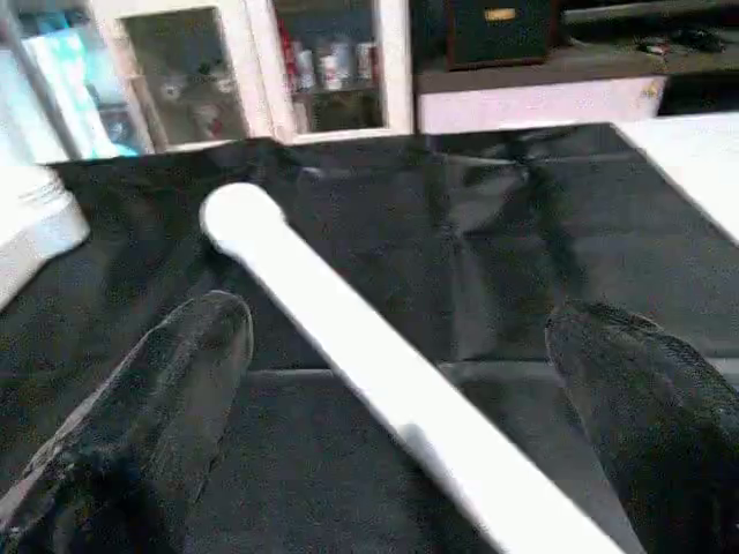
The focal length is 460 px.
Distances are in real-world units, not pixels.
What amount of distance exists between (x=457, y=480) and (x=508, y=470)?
22 millimetres

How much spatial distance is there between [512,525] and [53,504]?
0.544ft

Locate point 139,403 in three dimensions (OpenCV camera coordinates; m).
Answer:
(-0.034, 0.018, 0.067)

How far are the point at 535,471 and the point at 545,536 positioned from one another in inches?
1.03

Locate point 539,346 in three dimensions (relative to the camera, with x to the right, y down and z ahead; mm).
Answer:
(94, 37, 253)

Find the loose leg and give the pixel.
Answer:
(346, 347)

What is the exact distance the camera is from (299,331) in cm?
28.0

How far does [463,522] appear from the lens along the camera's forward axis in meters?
0.182

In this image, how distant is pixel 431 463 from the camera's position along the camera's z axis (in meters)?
0.199

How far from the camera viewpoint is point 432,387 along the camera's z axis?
0.223m

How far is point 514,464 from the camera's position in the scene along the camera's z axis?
190 millimetres

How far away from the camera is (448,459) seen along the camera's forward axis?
196 millimetres

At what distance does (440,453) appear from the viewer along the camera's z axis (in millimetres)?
199

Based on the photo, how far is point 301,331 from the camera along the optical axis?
0.912 ft

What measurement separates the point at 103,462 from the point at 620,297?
0.961 ft
